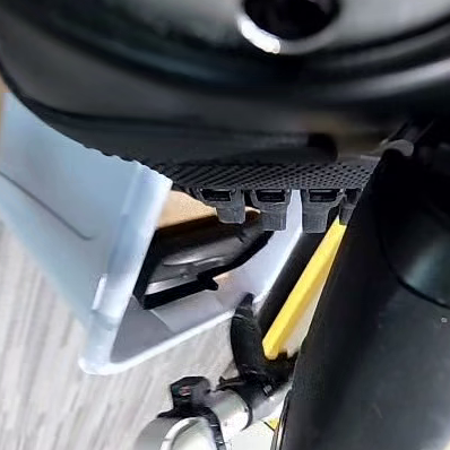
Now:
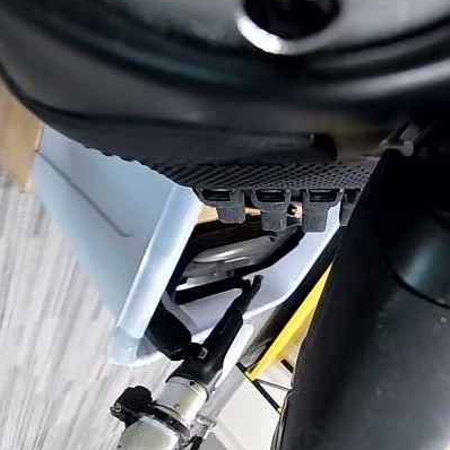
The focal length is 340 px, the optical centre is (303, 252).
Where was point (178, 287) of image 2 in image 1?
[147, 291]
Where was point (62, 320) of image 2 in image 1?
[29, 348]
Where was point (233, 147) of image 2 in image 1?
on the gripper
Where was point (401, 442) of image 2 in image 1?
on the gripper
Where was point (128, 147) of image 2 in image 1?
on the gripper
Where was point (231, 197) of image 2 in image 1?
on the gripper
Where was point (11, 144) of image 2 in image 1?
out of view
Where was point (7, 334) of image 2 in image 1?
out of view
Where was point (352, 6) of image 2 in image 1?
on the gripper
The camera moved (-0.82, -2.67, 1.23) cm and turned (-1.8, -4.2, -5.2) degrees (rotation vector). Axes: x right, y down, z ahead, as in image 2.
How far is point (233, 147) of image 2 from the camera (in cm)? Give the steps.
In image 1: it moves with the camera, so can't triangulate
Estimated depth ≈ 5.9 cm
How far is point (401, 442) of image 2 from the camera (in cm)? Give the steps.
In image 1: it moves with the camera, so can't triangulate
Estimated depth ≈ 7.3 cm
